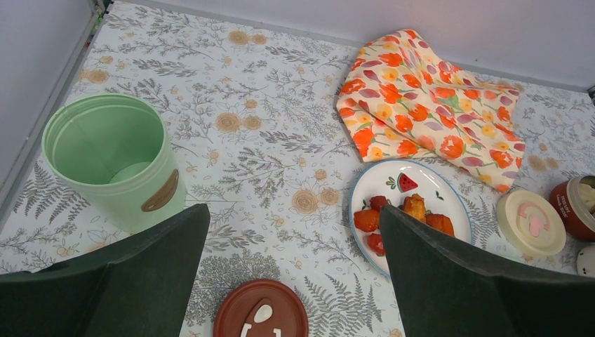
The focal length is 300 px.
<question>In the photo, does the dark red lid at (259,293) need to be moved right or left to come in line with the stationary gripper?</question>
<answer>right</answer>
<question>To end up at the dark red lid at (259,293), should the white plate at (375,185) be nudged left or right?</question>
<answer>left</answer>
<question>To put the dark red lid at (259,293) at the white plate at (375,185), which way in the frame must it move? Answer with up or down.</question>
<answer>up</answer>
